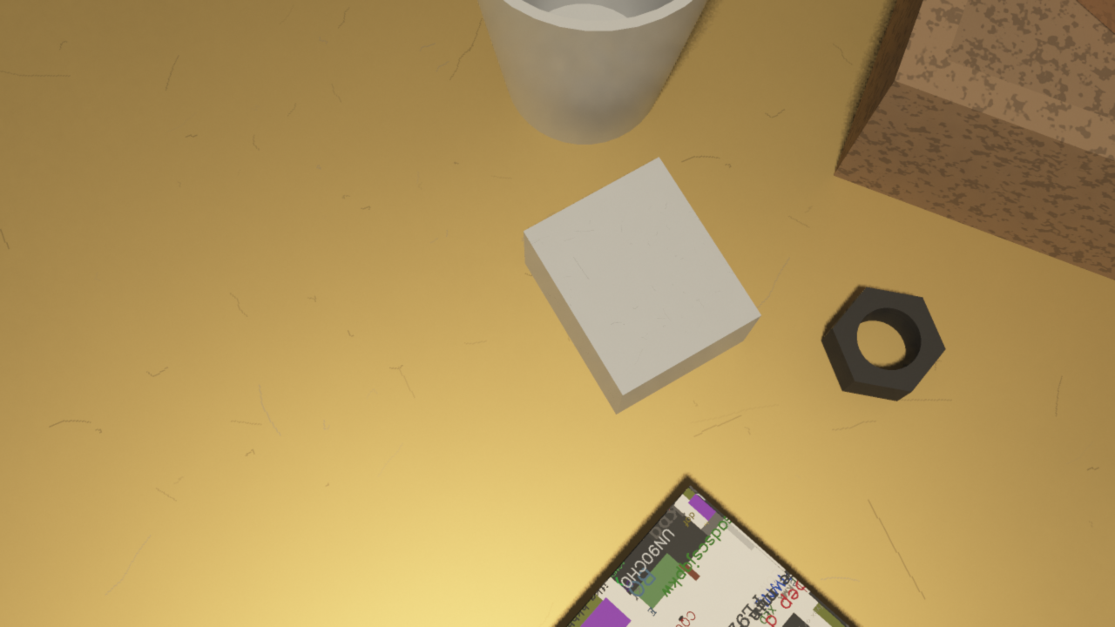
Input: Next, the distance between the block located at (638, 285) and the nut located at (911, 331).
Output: 9.5cm
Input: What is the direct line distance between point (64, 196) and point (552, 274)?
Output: 17.6cm
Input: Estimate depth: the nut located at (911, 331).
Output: 39.2cm
